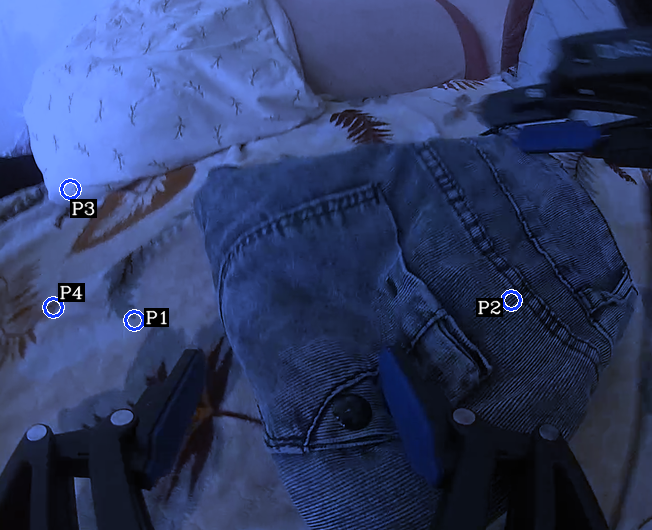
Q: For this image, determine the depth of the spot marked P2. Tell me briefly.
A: Roughly 4.8 inches from the viewpoint.
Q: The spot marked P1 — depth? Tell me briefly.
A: Depth: 7.3 inches.
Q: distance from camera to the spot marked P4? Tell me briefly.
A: Around 7.6 inches.
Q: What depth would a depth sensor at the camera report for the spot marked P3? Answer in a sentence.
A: It's about 11.2 inches away.
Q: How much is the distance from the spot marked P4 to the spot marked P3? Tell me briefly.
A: About 7.0 inches, straight-line.
